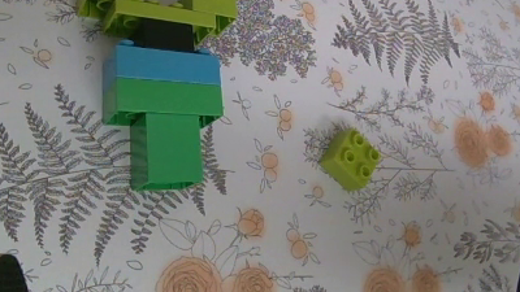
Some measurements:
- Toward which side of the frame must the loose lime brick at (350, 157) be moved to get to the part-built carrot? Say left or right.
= left
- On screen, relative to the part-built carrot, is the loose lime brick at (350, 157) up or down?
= down
